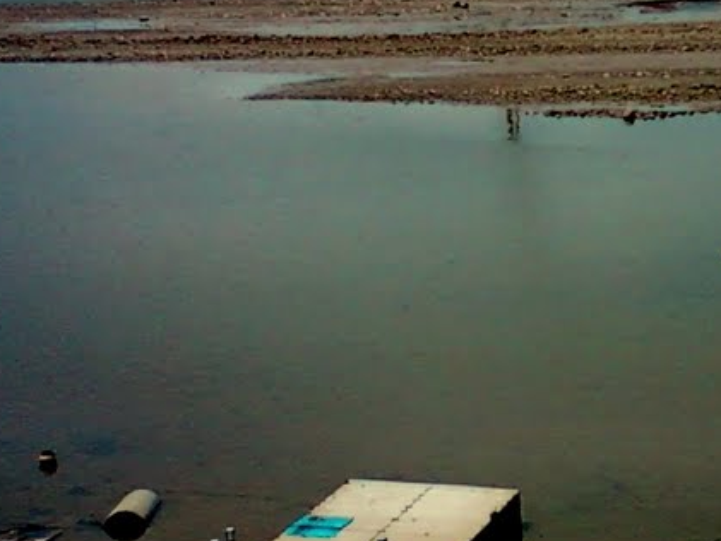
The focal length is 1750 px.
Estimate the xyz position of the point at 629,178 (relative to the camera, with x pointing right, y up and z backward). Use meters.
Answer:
(6.01, 2.05, -38.91)

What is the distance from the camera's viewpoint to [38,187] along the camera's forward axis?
43.7 metres

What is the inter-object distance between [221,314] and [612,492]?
10752mm

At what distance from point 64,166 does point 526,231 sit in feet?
51.8

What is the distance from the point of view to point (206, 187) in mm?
41741

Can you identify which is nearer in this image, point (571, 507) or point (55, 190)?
point (571, 507)

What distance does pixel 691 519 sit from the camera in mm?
20225

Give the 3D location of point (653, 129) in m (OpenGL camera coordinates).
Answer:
(7.61, 3.68, -45.15)

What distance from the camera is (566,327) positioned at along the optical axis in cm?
2795

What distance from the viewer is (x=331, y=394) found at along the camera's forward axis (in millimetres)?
25725

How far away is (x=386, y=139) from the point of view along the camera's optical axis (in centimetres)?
4667

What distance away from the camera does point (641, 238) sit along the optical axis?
33148mm

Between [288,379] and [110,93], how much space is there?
1376 inches

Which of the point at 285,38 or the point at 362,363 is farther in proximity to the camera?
the point at 285,38

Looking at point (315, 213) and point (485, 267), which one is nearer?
point (485, 267)

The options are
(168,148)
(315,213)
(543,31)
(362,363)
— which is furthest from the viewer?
(543,31)

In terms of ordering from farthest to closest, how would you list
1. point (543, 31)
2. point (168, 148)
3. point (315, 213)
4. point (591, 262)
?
point (543, 31), point (168, 148), point (315, 213), point (591, 262)

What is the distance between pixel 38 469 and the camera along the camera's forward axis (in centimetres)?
2381

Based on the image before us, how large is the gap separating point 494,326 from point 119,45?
156ft

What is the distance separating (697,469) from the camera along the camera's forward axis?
71.2 ft

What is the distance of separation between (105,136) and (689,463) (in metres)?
31.4

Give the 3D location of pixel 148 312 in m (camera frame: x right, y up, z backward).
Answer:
(-3.64, -0.72, -30.90)

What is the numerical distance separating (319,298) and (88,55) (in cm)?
4187
